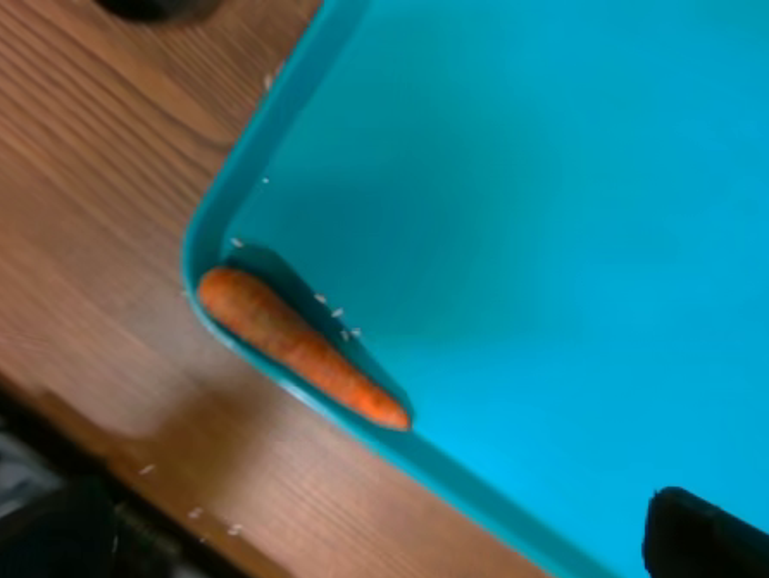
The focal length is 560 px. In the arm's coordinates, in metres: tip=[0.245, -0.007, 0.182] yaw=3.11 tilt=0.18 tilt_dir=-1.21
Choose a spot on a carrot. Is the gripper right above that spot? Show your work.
Carrot: pixel (238, 301)
Going straight down, the gripper lands at: (405, 270)
Offset right in the image ≈ -0.077 m
Offset up in the image ≈ -0.011 m
Image right, in the arm's axes = (cos(yaw), sin(yaw)) = (cos(3.11), sin(3.11)) = (-1.000, 0.032)
Image up, in the arm's axes = (-sin(yaw), cos(yaw)) = (-0.032, -1.000)
Move = offset right × image right + offset up × image up = -0.077 × (-1.000, 0.032) + (-0.011) × (-0.032, -1.000) = (0.077, 0.009) m
Target = tip + move = (0.245, -0.007) + (0.077, 0.009) = (0.322, 0.002) m
Distance to move = √(0.077² + 0.009²) = 0.078 m
Lined up (within 0.02 m)? 0.078 ≥ 0.02, so no
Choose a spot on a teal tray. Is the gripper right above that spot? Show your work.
Teal tray: pixel (592, 190)
Going straight down, the gripper lands at: (405, 270)
Offset right in the image ≈ 0.085 m
Offset up in the image ≈ 0.040 m
Image right, in the arm's axes = (cos(yaw), sin(yaw)) = (cos(3.11), sin(3.11)) = (-1.000, 0.032)
Image up, in the arm's axes = (-sin(yaw), cos(yaw)) = (-0.032, -1.000)
Move = offset right × image right + offset up × image up = 0.085 × (-1.000, 0.032) + 0.040 × (-0.032, -1.000) = (-0.086, -0.037) m
Target = tip + move = (0.245, -0.007) + (-0.086, -0.037) = (0.159, -0.044) m
Distance to move = √((-0.086)² + (-0.037)²) = 0.094 m
Lined up (within 0.02 m)? 0.094 ≥ 0.02, so no
